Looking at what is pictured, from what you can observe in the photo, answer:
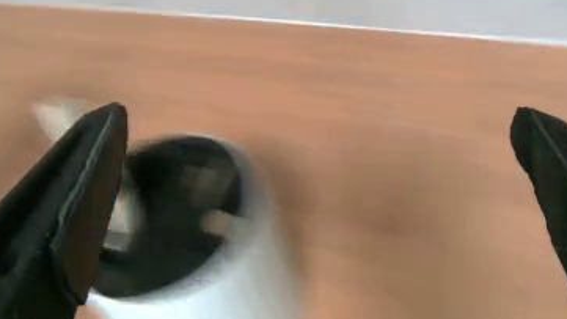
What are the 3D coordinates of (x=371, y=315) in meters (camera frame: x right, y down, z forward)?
(0.084, 0.148, 0.496)

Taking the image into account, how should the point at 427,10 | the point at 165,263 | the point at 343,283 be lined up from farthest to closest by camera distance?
the point at 427,10 → the point at 343,283 → the point at 165,263

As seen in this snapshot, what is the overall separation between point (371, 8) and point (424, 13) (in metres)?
0.080

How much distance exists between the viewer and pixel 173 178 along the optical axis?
40.0 cm

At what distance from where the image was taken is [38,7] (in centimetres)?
106.7

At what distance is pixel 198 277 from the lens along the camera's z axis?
0.342m

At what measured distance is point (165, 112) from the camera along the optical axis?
0.768 metres

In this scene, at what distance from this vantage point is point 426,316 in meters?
0.485

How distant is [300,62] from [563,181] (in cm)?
70.2

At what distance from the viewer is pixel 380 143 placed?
0.639 meters

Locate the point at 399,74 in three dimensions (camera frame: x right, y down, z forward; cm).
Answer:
(16.4, -12.1, 71.6)

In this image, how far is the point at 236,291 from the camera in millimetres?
374

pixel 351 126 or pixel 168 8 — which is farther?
pixel 168 8

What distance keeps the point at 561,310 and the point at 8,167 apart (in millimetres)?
723

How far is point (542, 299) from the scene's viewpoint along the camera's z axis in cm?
47.6

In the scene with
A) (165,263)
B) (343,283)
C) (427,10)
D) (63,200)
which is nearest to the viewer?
(63,200)

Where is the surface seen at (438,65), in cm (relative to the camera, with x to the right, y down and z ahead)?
(21.9, -13.4, 71.3)

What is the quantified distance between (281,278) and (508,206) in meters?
0.270

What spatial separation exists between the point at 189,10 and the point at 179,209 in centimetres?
61.7

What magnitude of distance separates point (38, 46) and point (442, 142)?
789 mm

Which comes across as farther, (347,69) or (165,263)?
(347,69)

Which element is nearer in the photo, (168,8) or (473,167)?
(473,167)

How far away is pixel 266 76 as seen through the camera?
0.779 m
